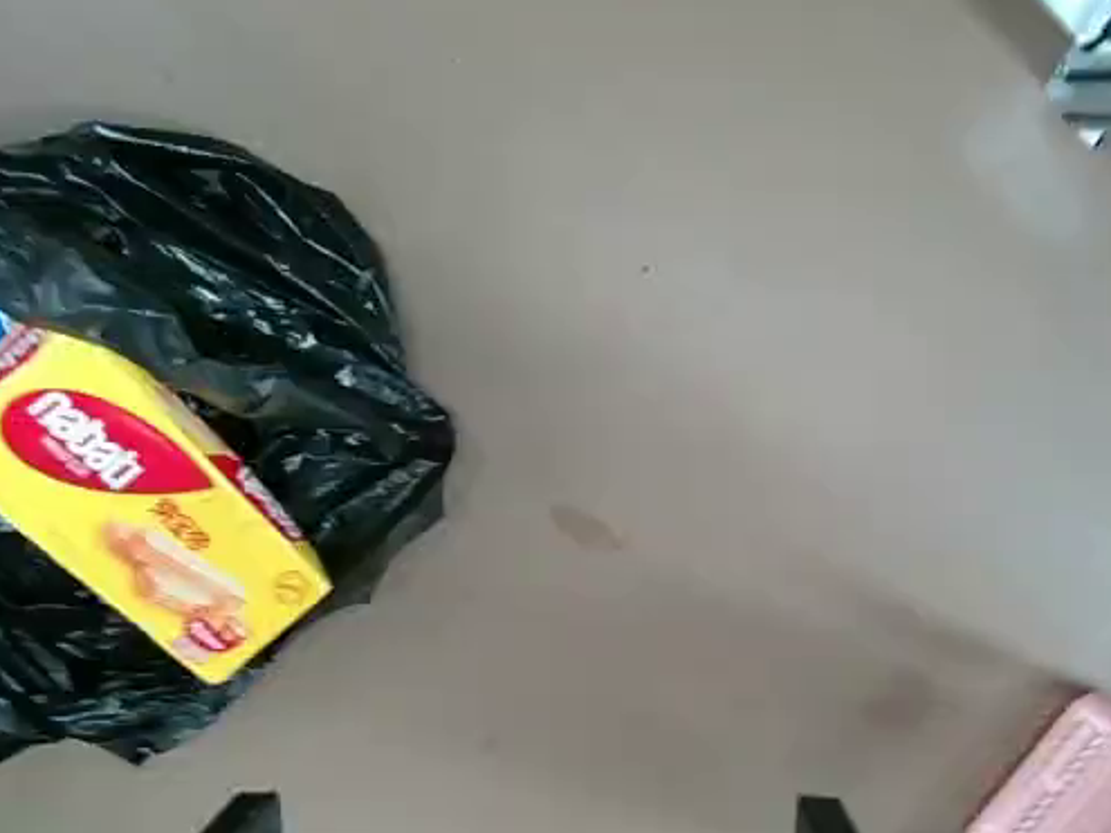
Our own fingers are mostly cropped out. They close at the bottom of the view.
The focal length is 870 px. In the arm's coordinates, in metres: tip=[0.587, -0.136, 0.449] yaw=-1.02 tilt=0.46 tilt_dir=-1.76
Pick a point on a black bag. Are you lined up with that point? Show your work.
Black bag: pixel (164, 245)
Going straight down, the gripper lands at: (344, 335)
Offset right in the picture ≈ -0.087 m
Offset up in the picture ≈ 0.057 m
Picture right, in the arm's axes = (cos(yaw), sin(yaw)) = (cos(-1.02), sin(-1.02)) = (0.523, -0.852)
Picture up, in the arm's axes = (-sin(yaw), cos(yaw)) = (0.852, 0.523)
Move = offset right · picture right + offset up · picture up = -0.087 · (0.523, -0.852) + 0.057 · (0.852, 0.523) = (0.003, 0.104) m
New position = tip + move = (0.587, -0.136) + (0.003, 0.104) = (0.590, -0.032) m
Length of the move = √(0.003² + 0.104²) = 0.104 m
Lined up (within 0.02 m)? 0.104 ≥ 0.02, so no
